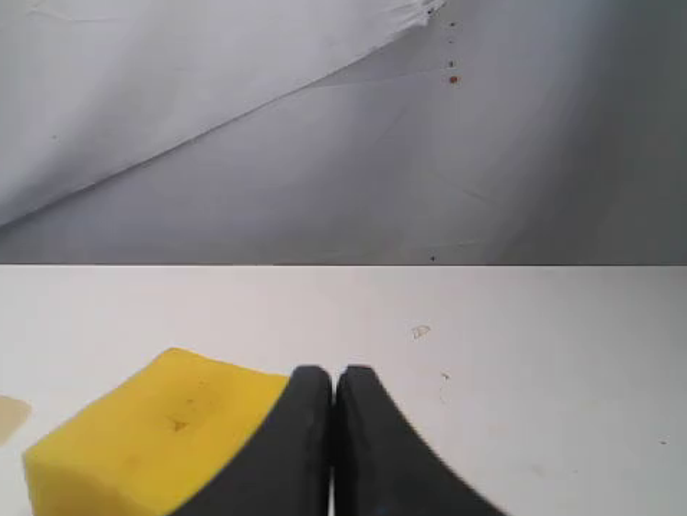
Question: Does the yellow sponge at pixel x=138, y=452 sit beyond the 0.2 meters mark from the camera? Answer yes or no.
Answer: yes

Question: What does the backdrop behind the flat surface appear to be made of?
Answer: It appears to be made of a sheet of fabric or a similar flexible material.

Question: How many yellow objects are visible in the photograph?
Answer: One yellow object.

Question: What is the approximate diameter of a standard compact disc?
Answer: About 12 centimetres.

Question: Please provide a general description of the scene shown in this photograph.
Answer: A dark gripper reaches in from the bottom edge over a pale, lightly marked surface, with a yellow block-like object beside it on the left. Behind the surface hangs a creased, greyish-white backdrop with a few small dark and reddish spots.

